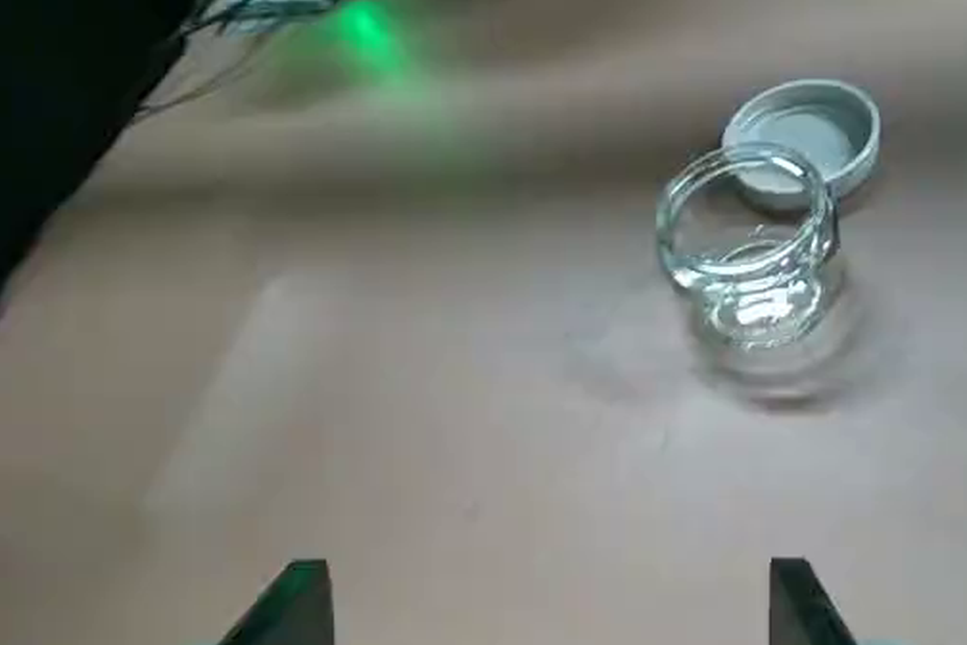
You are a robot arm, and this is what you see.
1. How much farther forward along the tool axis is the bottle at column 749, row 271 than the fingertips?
19.3cm
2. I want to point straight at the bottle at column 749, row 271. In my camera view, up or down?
up
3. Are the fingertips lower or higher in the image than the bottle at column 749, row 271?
lower
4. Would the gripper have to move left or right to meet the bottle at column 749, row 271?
right
